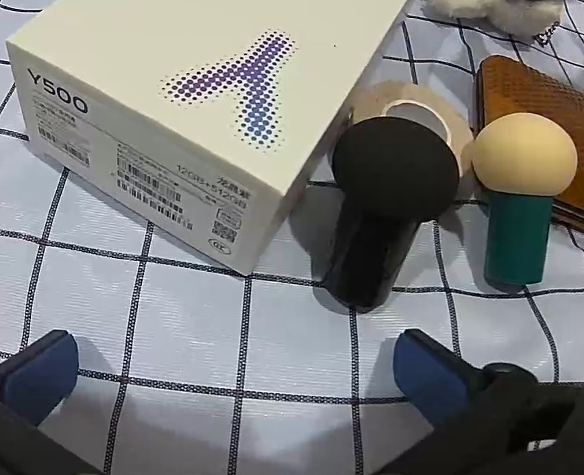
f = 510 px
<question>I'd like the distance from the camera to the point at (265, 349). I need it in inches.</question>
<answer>About 6.0 inches.</answer>
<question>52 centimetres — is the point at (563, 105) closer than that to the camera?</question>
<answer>yes</answer>
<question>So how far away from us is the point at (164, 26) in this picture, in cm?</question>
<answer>It's 13.5 centimetres away.</answer>
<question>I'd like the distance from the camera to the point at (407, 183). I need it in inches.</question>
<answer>It's about 5.5 inches away.</answer>
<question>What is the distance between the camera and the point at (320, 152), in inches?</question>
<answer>Approximately 5.8 inches.</answer>
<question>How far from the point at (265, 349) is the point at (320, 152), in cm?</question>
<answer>I'd say 6.1 centimetres.</answer>
